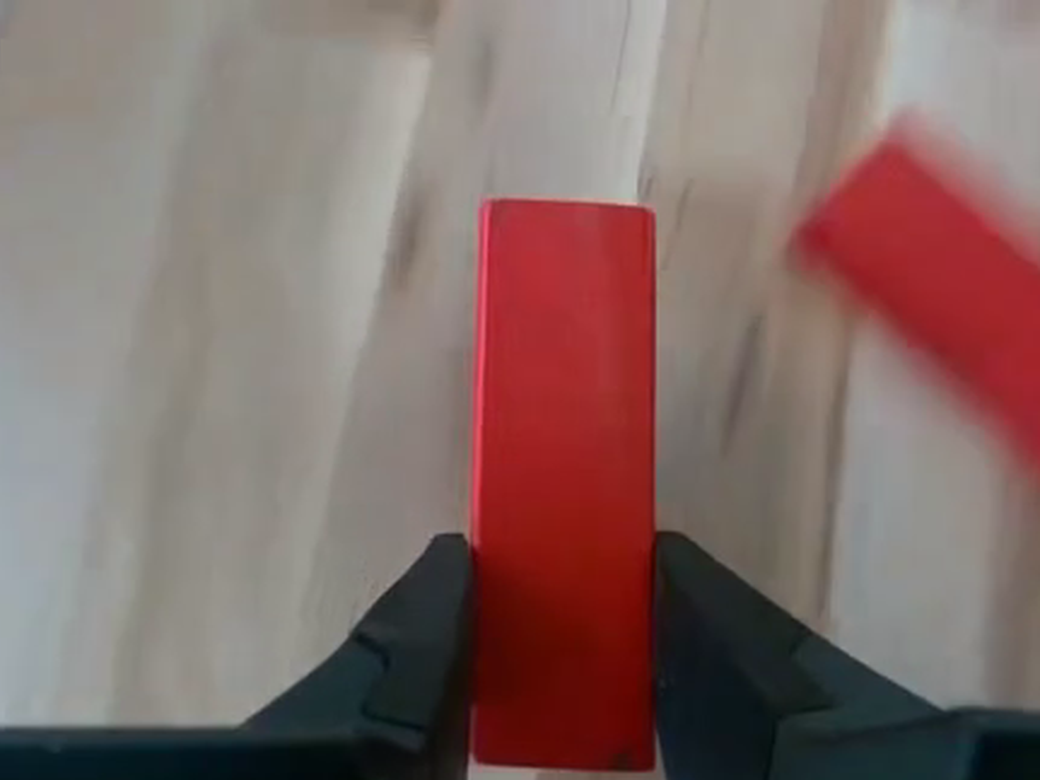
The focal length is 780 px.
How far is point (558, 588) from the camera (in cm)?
10.0
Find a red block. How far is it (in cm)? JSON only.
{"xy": [565, 264], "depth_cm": 10.7}
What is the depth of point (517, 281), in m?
0.107
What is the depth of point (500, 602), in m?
0.100
